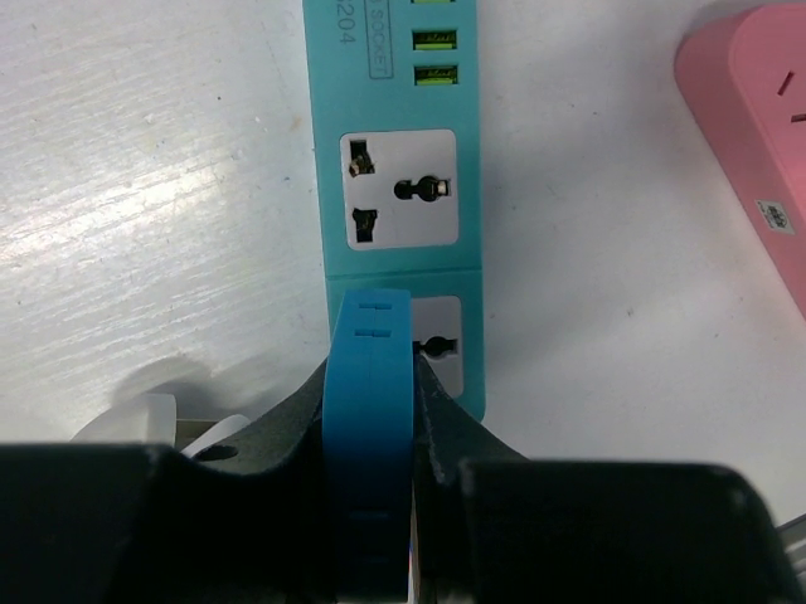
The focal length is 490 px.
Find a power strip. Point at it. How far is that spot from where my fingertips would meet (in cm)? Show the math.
Where the fingertips would meet: at (381, 363), depth ≈ 14.9 cm
Power strip: at (393, 63), depth ≈ 13.7 cm
Ahead = object depth − fingertip depth = 13.7 − 14.9 = -1.2 cm
Right of the fingertips ≈ 0.4 cm
Down from the fingertips ≈ -8.5 cm
Total distance = √(ahead² + right² + down²) = √((-1.2)² + 0.4² + (-8.5)²) = 8.6 cm
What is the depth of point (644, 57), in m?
0.185
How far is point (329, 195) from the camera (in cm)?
14.1
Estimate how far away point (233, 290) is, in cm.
17.3
